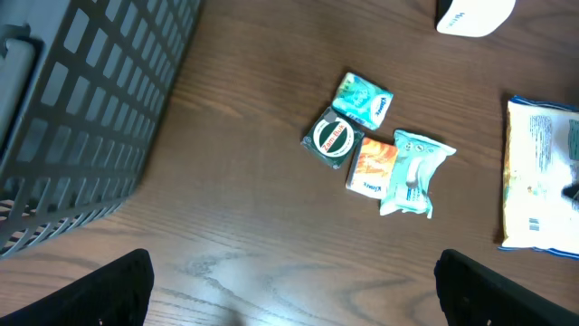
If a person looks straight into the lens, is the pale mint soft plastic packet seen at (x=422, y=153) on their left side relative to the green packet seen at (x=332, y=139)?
yes

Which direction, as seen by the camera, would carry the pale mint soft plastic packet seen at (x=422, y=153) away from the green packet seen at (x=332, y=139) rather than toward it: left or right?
right

